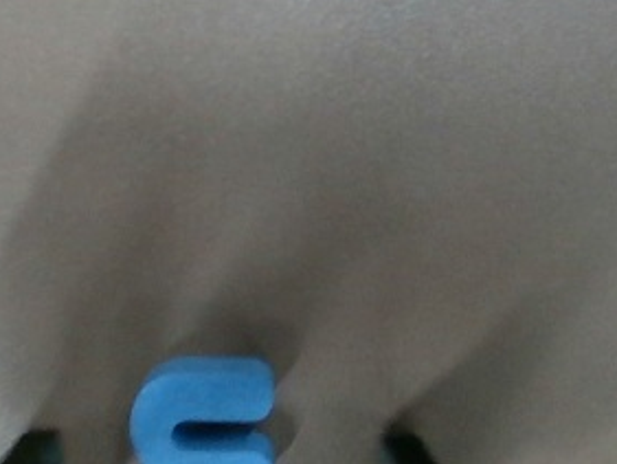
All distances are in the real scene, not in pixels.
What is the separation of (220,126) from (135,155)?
15mm

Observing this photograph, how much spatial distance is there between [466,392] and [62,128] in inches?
3.11

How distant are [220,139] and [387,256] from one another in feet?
0.108

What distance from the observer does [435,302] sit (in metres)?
0.141

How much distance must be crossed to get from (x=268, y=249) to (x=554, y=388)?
0.052 metres

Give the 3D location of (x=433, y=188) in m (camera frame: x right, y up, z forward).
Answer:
(0.020, 0.007, 0.136)

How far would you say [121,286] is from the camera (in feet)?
0.461

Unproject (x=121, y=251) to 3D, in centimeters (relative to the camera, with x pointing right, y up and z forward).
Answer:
(-3.1, -0.3, 13.9)

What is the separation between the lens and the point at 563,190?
0.136 metres

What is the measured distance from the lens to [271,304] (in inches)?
5.56

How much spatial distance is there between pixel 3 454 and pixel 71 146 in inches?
2.17

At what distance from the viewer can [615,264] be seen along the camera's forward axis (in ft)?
0.456

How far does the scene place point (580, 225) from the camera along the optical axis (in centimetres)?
13.8

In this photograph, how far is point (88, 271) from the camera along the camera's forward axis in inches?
5.50

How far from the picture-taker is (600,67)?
13.2 cm

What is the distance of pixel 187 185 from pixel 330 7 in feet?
0.119

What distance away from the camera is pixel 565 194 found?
0.136 m

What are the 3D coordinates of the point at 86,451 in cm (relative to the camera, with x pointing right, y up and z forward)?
(-3.8, -3.7, 14.8)
